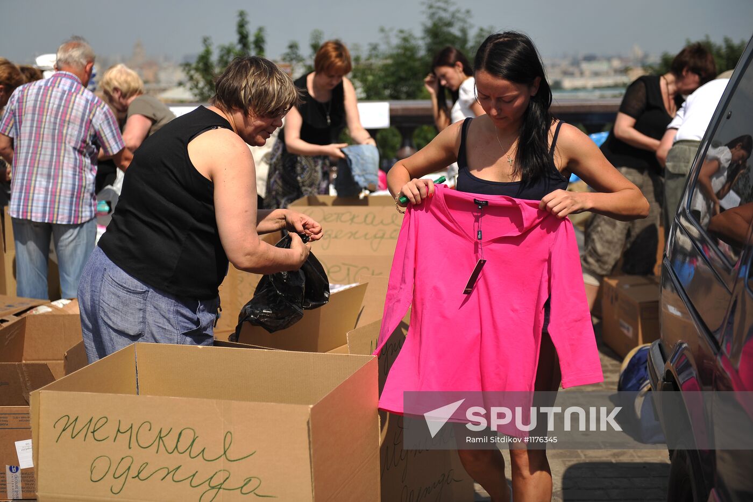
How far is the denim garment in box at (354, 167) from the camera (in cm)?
465.2
